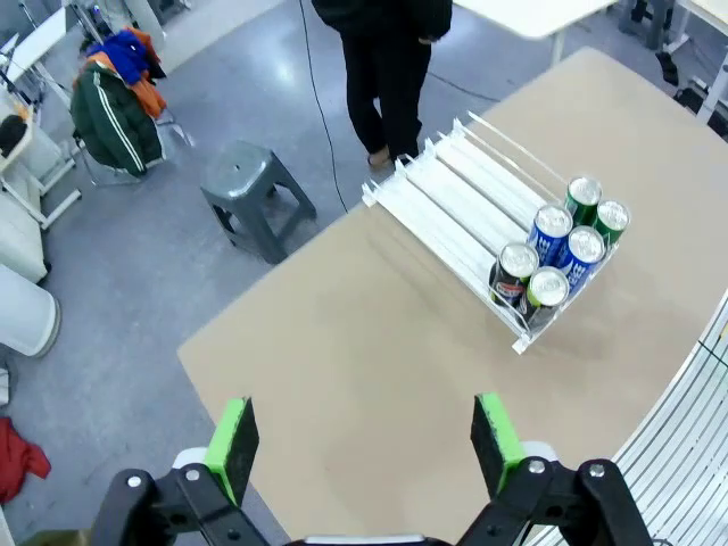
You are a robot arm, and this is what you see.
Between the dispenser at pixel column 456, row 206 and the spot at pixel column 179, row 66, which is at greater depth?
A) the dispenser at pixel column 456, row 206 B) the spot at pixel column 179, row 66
B

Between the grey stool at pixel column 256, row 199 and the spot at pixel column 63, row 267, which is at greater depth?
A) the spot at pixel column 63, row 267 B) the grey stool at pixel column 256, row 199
A

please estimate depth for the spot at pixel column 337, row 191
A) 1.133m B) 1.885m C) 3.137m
B

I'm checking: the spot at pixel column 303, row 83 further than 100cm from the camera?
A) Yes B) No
A

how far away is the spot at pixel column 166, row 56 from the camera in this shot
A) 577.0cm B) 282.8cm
B

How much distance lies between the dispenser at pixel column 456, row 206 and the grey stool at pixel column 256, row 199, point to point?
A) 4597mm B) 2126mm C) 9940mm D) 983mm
D

